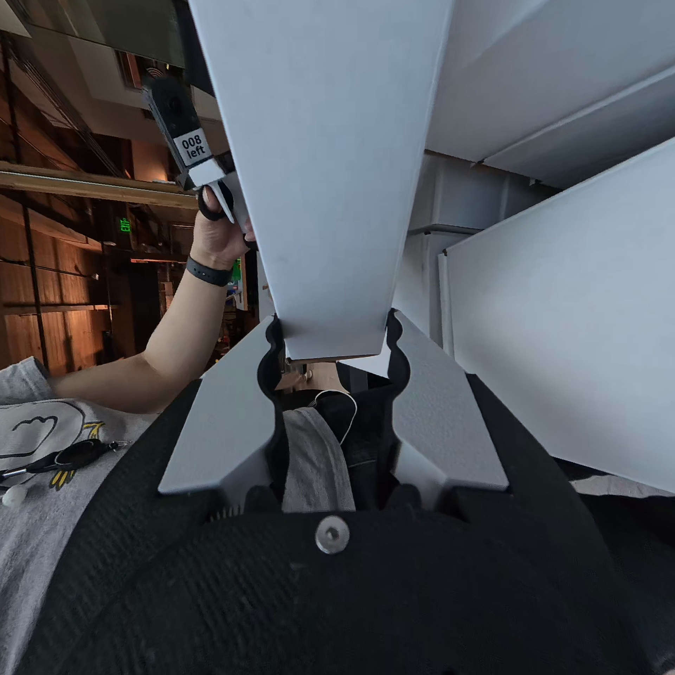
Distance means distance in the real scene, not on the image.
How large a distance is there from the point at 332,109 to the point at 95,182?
3820 mm

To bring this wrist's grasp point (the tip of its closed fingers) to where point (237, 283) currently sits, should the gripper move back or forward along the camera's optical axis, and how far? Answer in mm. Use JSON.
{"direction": "forward", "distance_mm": 2755}

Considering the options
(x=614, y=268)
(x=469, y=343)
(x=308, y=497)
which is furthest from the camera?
(x=308, y=497)

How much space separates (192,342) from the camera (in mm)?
412

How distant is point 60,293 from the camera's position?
185.06 inches

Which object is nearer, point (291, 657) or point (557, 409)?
point (291, 657)

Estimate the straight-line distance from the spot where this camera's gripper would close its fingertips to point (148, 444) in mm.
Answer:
102

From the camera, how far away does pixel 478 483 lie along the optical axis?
2.43 inches

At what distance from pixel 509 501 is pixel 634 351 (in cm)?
7.5

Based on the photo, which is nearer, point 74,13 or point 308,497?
point 308,497

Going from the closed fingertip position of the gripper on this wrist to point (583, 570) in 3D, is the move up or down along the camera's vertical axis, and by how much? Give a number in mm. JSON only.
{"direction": "down", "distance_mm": 53}

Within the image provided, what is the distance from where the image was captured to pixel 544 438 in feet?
0.39

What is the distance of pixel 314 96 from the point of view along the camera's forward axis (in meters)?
0.07

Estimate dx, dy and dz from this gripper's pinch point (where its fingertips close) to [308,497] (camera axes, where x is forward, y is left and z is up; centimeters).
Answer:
(12.0, 2.7, -16.7)

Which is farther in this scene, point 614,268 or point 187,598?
point 614,268

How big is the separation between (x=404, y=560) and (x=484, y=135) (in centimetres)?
15.0

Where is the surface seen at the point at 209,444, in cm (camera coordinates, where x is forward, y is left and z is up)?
(7.0, 3.2, -2.7)

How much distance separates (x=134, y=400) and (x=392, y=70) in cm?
45.4

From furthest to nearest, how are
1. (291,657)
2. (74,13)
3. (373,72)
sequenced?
(74,13) > (373,72) > (291,657)

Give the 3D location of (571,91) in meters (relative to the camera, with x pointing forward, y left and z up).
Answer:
(0.092, -0.076, 0.080)

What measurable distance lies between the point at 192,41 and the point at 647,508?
1531mm

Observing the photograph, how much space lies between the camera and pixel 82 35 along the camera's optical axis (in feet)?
8.59

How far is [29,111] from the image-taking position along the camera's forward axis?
4019 mm

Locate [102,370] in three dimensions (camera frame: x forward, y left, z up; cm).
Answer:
(37.4, 31.0, -4.4)

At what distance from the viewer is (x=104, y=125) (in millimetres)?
4796

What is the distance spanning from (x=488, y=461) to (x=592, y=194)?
0.339ft

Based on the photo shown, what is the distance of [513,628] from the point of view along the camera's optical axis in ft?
0.13
